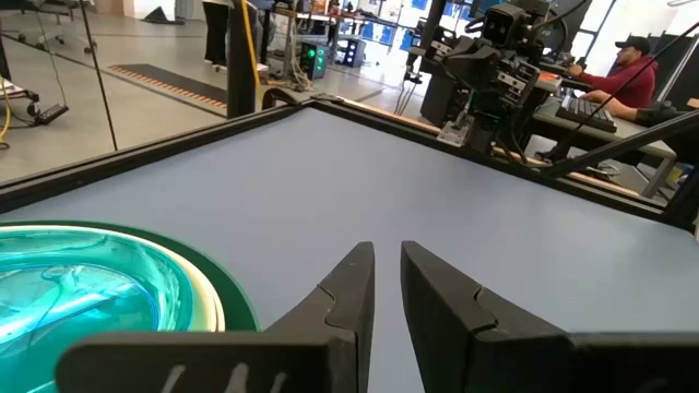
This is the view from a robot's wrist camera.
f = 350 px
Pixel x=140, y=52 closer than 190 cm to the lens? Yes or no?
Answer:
no
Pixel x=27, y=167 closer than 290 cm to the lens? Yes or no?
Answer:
yes
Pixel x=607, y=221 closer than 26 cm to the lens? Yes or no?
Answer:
no
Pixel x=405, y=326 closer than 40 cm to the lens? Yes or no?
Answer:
yes
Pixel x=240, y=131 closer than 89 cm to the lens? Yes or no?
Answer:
yes
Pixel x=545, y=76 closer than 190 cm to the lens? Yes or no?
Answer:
yes
